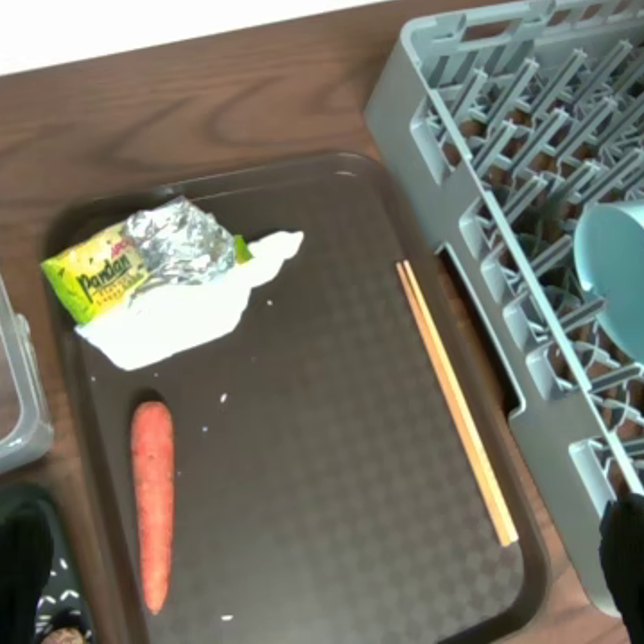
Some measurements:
If the end effector should aim straight at the brown serving tray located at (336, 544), what in-plane move is needed? Answer in cm. Just the number. Count right and up as positive.
[+0.7, -25.5]
What's the horizontal offset of the carrot from the tool tip in this view? Answer in cm. Just the number. Use signs: + is right.
-11.7
How much reach is still needed along the approach axis to get level with the brown serving tray? Answer in cm. Just the number.
23.4
Robot, how far forward along the gripper's pointing direction is the carrot from your fingertips? Answer in cm. Just the number.
24.7
